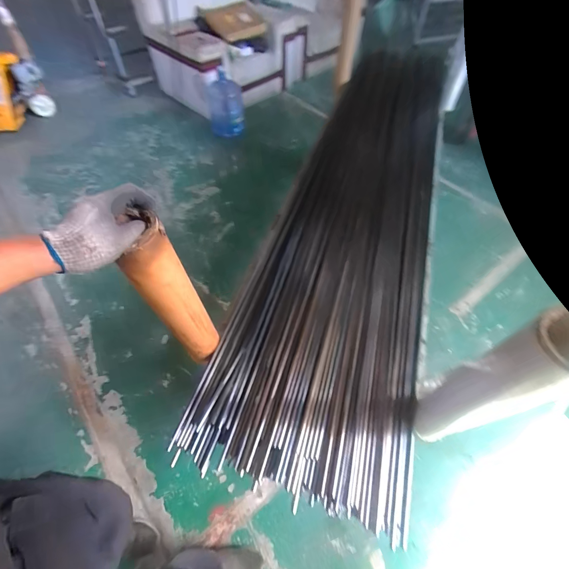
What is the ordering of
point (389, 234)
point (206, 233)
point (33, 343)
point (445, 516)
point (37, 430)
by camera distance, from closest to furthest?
point (389, 234)
point (445, 516)
point (37, 430)
point (33, 343)
point (206, 233)

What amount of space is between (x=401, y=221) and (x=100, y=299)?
4.903ft

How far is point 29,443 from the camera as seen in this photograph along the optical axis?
4.090 feet

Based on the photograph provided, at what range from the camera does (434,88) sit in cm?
161.2

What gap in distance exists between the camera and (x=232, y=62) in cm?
231.6

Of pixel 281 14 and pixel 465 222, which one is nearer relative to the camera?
pixel 465 222

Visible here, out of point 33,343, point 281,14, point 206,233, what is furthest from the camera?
point 281,14

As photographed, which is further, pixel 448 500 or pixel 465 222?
pixel 465 222

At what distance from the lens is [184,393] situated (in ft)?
4.486

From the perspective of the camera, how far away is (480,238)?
6.326ft

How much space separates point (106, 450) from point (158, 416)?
0.710 ft

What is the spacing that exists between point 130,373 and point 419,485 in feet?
4.257

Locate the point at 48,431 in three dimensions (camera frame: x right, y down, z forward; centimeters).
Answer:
(-96.0, 59.8, 127.3)

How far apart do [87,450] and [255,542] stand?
73.0 centimetres

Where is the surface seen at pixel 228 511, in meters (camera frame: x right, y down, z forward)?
(-0.203, 0.828, 1.142)

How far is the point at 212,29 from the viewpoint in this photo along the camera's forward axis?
2.219 meters

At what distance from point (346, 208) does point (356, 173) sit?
0.191 meters

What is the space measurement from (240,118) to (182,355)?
1.820 meters

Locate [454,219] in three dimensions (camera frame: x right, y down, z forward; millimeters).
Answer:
(1124, -430, 2065)

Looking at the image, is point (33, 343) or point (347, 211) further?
point (33, 343)

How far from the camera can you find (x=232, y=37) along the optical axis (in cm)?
222.8

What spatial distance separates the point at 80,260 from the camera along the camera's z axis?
1.360 ft

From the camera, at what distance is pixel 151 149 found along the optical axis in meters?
2.390
